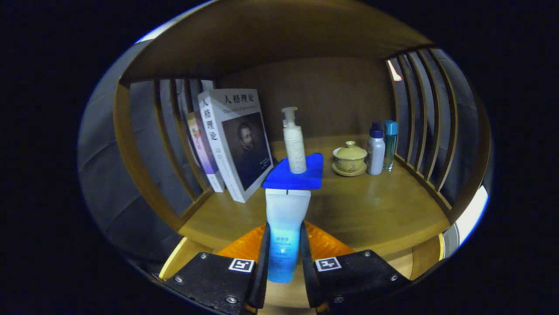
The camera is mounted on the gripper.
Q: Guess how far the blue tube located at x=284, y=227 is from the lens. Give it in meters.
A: 0.118 meters
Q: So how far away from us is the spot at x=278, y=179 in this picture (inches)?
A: 13.1 inches
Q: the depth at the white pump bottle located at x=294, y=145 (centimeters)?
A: 32.3 centimeters
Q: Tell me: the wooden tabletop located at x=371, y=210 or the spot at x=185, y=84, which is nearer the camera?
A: the wooden tabletop located at x=371, y=210
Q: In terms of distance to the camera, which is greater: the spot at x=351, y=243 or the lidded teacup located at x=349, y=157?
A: the lidded teacup located at x=349, y=157
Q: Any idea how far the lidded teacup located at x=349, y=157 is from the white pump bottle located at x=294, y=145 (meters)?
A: 0.129 meters
